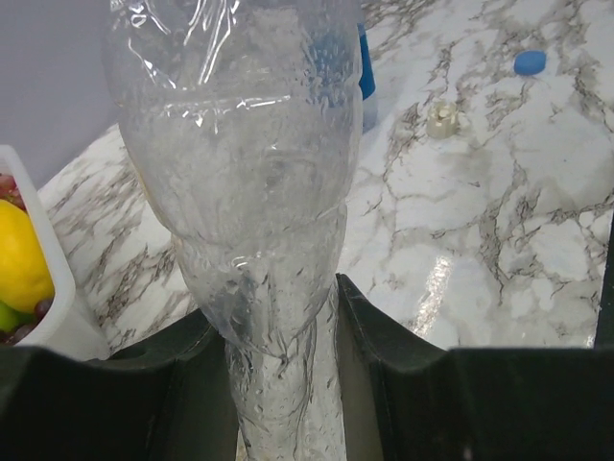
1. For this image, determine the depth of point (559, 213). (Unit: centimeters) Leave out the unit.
31.5
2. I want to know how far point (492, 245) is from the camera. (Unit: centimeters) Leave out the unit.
31.4
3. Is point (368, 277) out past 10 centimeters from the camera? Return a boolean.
true
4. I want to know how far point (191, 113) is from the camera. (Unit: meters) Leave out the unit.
0.076
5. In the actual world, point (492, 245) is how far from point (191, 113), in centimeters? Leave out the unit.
29.9
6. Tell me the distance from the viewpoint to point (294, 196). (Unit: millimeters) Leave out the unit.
85
